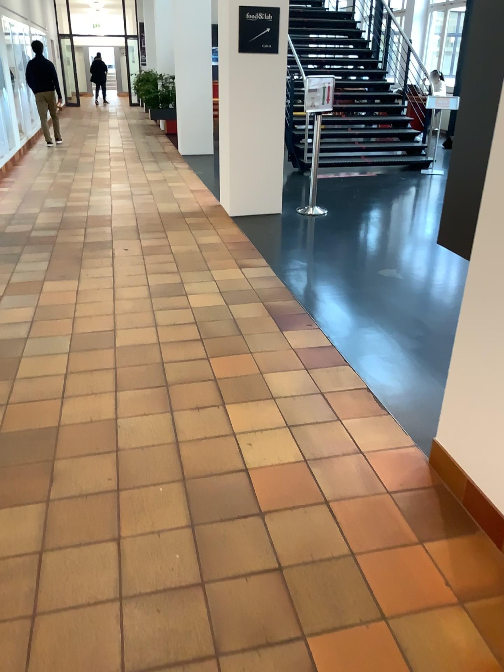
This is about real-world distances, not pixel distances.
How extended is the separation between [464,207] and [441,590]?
126 centimetres

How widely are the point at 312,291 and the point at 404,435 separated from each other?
1.74 meters

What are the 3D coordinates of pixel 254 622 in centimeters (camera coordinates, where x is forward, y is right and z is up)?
(162, 1, -85)

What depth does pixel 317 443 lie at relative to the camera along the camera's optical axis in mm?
2404

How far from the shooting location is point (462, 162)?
6.29 feet

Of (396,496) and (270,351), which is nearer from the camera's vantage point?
(396,496)

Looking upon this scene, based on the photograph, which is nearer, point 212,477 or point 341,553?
point 341,553

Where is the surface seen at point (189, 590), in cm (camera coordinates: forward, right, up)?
(172, -19, -81)

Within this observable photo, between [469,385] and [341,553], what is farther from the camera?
[469,385]

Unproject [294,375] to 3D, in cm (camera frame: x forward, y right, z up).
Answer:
(294, 23, -25)

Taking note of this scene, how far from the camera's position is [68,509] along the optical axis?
2037 mm

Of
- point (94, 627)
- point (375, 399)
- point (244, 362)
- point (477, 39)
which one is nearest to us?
point (94, 627)

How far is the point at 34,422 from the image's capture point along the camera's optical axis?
8.30 feet

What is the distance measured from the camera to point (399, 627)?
5.28 ft

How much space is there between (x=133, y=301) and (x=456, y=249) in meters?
2.39

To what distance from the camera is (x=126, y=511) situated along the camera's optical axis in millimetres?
2021

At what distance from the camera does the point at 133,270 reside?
4387 mm

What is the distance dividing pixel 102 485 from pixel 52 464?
266 mm

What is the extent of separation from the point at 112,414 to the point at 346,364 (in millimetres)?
1277

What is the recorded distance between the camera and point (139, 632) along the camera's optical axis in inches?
62.4

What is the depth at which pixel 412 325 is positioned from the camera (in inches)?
139

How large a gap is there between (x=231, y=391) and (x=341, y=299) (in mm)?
1430

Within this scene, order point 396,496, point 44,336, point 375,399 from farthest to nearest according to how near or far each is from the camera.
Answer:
point 44,336, point 375,399, point 396,496
